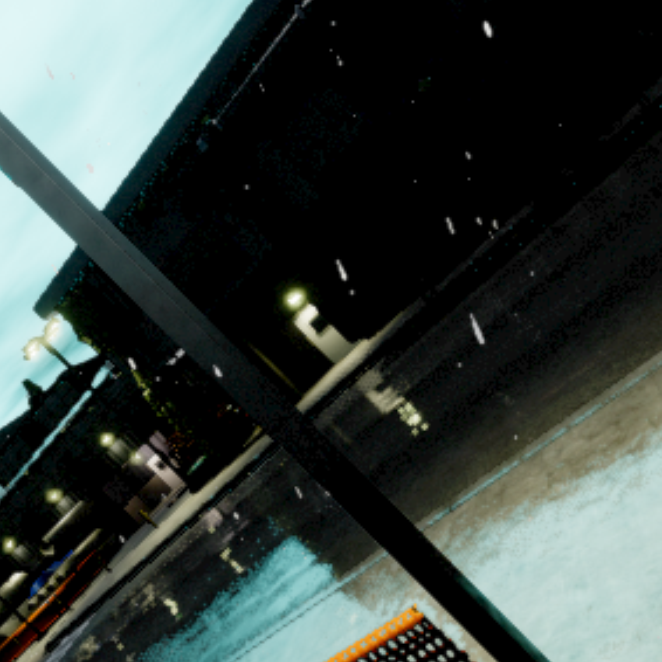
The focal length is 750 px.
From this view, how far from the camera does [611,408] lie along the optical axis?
27.3 feet

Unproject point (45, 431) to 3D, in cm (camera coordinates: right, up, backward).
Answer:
(-1923, -662, -4768)

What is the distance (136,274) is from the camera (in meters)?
4.28

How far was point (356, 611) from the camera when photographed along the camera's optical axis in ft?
28.1

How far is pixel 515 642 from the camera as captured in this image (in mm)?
4478

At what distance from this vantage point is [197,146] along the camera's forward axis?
27642 mm

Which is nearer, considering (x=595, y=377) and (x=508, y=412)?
(x=595, y=377)

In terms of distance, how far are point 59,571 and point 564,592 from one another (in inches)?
1580

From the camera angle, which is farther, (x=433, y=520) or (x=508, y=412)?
(x=508, y=412)

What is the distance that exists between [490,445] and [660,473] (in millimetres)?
4371

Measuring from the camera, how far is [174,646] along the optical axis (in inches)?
577

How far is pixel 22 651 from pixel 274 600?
33.4 metres

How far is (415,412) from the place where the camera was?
51.3ft

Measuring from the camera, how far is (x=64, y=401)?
47.0 m

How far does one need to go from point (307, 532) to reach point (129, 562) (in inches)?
807

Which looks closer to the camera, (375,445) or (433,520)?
(433,520)

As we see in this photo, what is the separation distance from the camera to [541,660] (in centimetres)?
456

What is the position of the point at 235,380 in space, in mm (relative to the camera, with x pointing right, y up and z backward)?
(-572, -297, -4342)

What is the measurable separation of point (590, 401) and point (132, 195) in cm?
2341

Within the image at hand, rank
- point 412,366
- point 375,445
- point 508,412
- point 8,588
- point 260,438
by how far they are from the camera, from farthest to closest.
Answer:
point 8,588
point 260,438
point 412,366
point 375,445
point 508,412

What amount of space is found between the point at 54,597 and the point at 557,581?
3586 cm

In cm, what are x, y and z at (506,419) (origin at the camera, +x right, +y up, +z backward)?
(241, -136, -1128)

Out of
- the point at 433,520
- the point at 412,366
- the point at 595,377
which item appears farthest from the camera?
the point at 412,366
